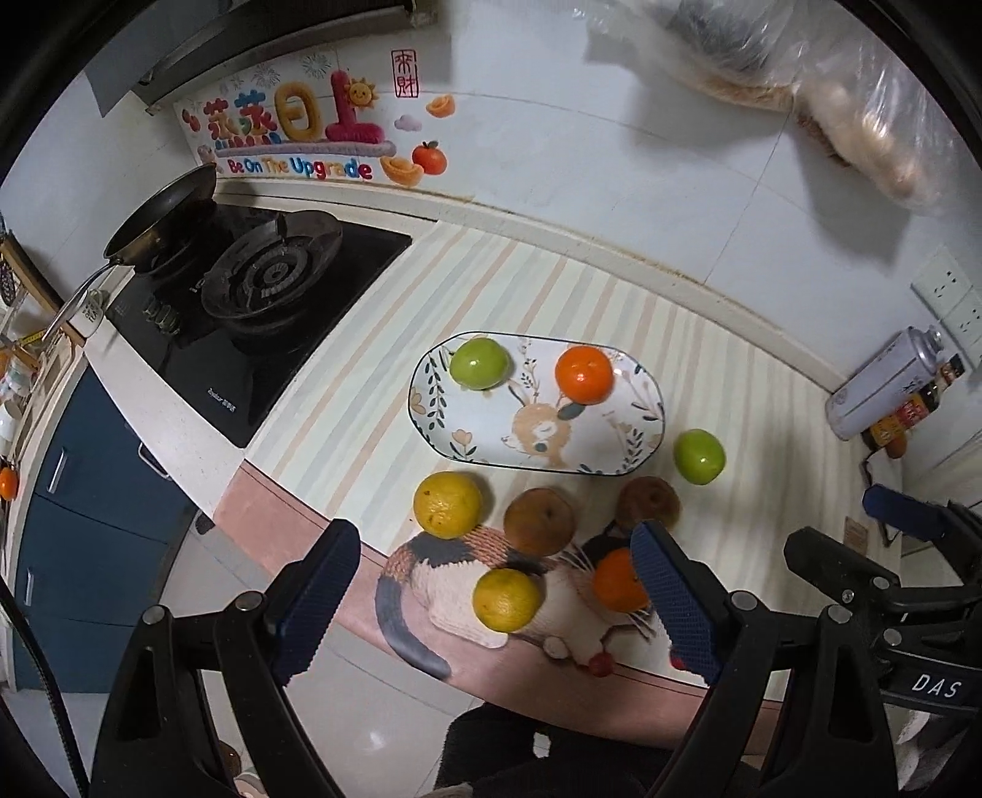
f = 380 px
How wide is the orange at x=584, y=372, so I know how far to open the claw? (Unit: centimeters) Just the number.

6.1

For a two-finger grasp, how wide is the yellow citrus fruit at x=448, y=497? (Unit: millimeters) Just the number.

59

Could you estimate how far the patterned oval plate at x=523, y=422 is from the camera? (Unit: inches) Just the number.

15.7

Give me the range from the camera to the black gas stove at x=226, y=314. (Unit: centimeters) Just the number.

42.3

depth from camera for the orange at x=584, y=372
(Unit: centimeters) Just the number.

37.3

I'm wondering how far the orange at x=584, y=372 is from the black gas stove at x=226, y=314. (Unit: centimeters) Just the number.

48.5

